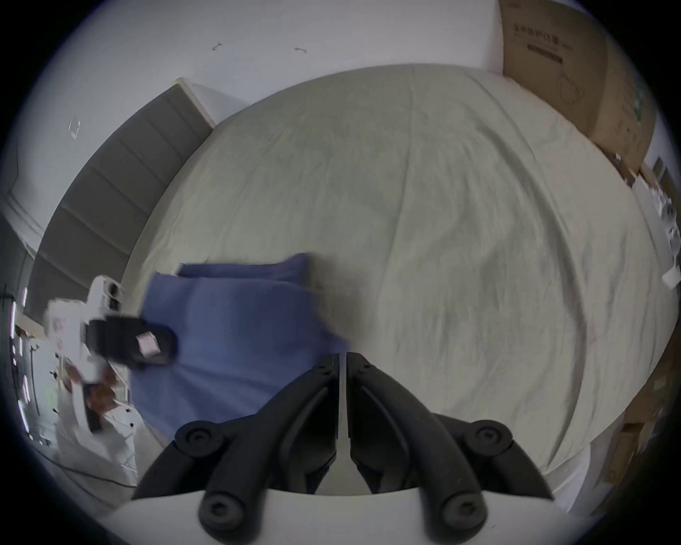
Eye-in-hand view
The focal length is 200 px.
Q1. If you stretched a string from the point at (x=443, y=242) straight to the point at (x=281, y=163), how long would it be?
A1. about 11.1 inches

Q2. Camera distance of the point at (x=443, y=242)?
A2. about 6.7 inches

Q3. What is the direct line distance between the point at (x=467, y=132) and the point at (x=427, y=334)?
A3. about 12.4 inches

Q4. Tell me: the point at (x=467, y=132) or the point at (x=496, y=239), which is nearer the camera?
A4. the point at (x=496, y=239)

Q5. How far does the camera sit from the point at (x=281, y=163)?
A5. about 11.8 inches

